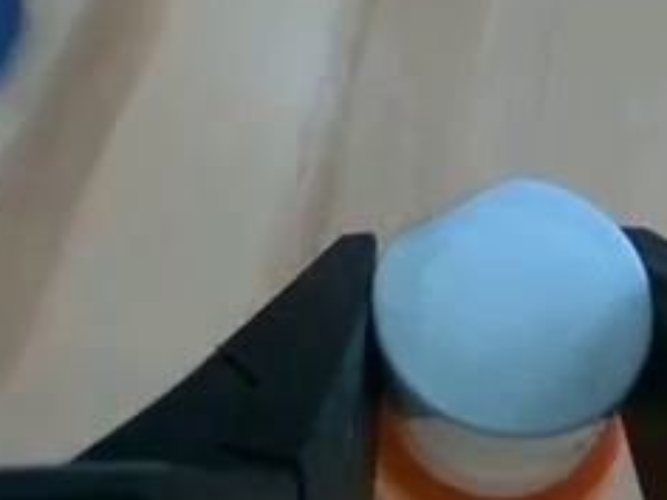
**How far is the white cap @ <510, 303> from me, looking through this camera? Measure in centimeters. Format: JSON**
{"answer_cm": 9.1}

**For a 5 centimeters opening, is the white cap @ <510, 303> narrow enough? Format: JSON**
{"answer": true}

